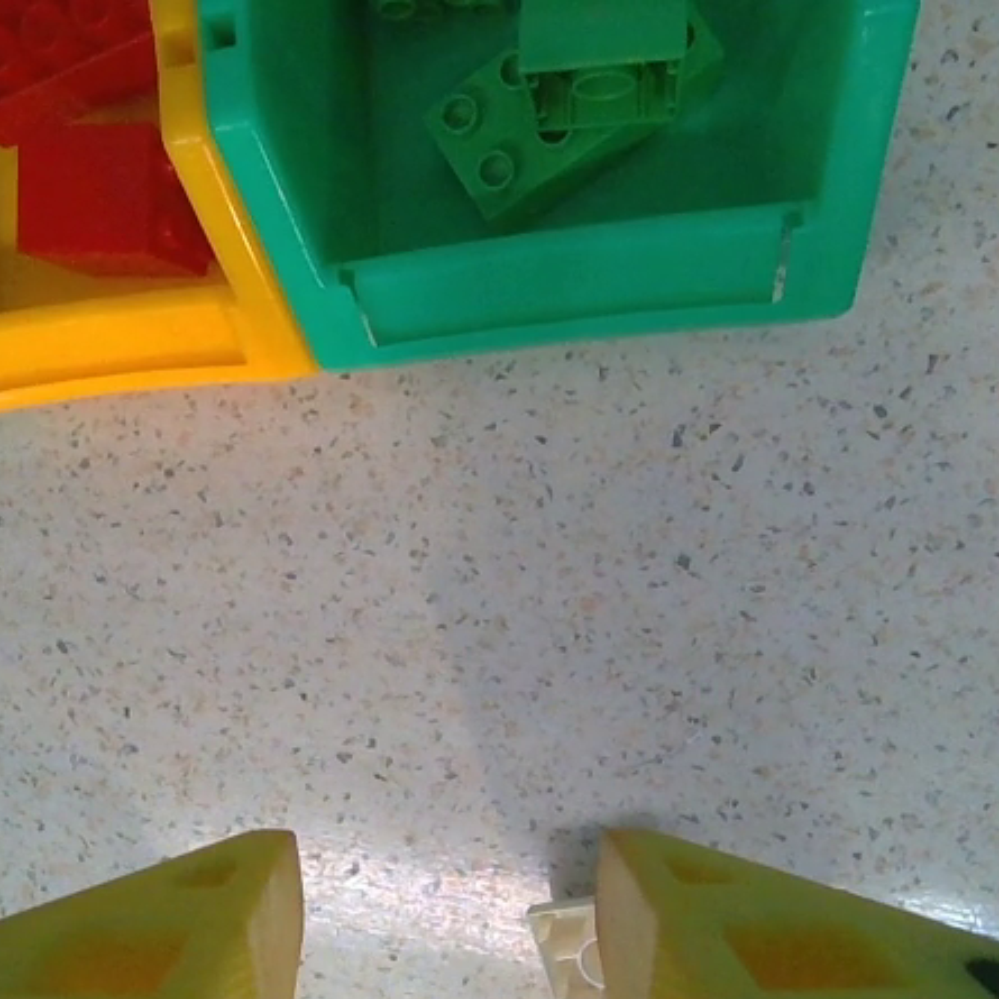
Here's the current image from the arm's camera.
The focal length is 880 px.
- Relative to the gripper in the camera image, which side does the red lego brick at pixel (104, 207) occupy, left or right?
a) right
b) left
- b
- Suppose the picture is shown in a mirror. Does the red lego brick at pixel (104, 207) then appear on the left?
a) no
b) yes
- a
